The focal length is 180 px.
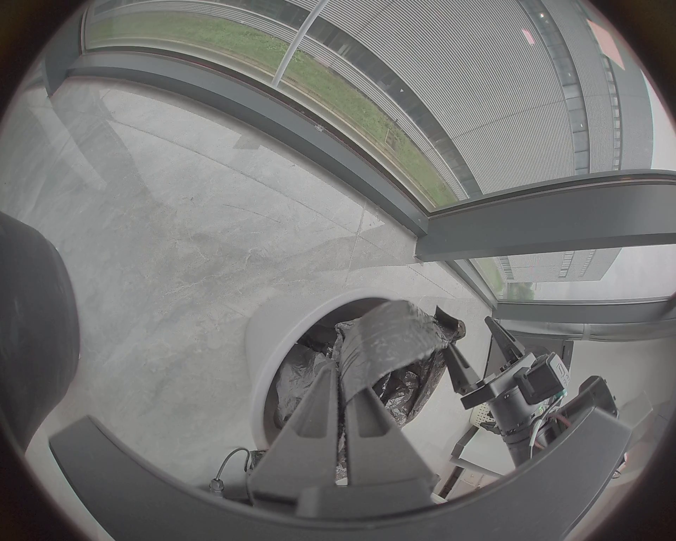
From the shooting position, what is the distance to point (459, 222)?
49.2 centimetres

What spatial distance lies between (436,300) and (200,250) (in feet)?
2.586

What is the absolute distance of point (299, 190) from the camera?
0.379 m

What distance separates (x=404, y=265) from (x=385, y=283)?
109 millimetres

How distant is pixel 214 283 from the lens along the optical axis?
0.945 feet

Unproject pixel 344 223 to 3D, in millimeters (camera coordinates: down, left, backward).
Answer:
(-121, -16, -444)

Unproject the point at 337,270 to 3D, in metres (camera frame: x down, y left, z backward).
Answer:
(-0.003, 0.000, -0.432)

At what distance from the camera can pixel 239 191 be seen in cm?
30.9

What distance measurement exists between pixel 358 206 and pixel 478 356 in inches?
60.10

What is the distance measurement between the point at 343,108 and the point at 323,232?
295 mm

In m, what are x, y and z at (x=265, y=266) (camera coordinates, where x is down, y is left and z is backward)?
(-0.010, 0.140, -0.340)

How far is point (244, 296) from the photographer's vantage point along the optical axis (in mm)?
317

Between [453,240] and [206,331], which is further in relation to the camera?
[453,240]

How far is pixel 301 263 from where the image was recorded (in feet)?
1.252

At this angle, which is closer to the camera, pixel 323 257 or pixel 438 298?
pixel 323 257

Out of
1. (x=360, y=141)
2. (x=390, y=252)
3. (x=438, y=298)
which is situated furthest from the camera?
(x=438, y=298)

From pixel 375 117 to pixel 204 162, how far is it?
1.226ft

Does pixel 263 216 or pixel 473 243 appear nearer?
pixel 263 216

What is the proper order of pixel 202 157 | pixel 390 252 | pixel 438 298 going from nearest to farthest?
pixel 202 157
pixel 390 252
pixel 438 298

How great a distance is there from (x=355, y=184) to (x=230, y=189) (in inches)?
11.82

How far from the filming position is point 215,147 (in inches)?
10.85

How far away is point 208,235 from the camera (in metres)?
0.281

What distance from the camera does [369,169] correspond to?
440mm
